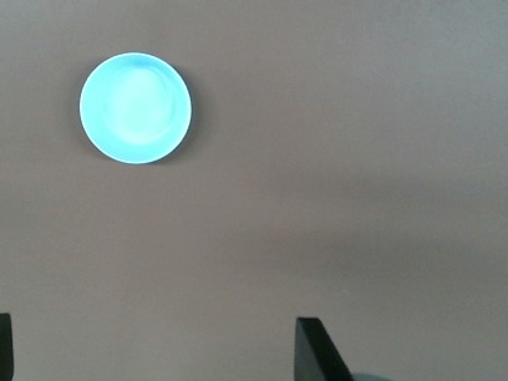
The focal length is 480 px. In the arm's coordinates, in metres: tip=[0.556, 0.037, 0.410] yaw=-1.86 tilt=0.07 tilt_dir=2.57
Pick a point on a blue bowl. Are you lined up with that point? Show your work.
Blue bowl: pixel (135, 107)
Going straight down, the gripper lands at: (183, 141)
Offset right in the image ≈ -0.055 m
Offset up in the image ≈ 0.041 m
Image right, in the arm's axes = (cos(yaw), sin(yaw)) = (cos(-1.86), sin(-1.86)) = (-0.285, -0.958)
Image up, in the arm's axes = (-sin(yaw), cos(yaw)) = (0.958, -0.285)
Move = offset right × image right + offset up × image up = -0.055 × (-0.285, -0.958) + 0.041 × (0.958, -0.285) = (0.055, 0.041) m
Target = tip + move = (0.556, 0.037) + (0.055, 0.041) = (0.611, 0.078) m
Distance to move = √(0.055² + 0.041²) = 0.069 m
Lined up (within 0.02 m)? 0.069 ≥ 0.02, so no
